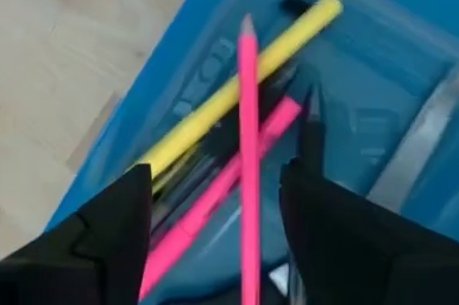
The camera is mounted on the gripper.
Q1. With x increasing toward the image's left edge, which of the pink pencil about mid-length near [250, 232] or the pink pen near [178, 239] has the smaller x?
(A) the pink pen
(B) the pink pencil about mid-length
A1. B

Q2. Rotate the picture so its left edge becomes the top. Is the pink pencil about mid-length near [250, 232] now above or below the pink pen near [178, 239]?
(A) below
(B) above
A2. A

Q3. With a dark bar growing down from the image's top, would the pink pen near [178, 239] stay uncovered longer than the yellow pencil near [197, 122]?
(A) yes
(B) no
A3. A

Q4. If the picture were mirrored top-to-bottom, would the pink pen near [178, 239] then sit nearer the bottom edge than the yellow pencil near [197, 122]?
(A) no
(B) yes
A4. A

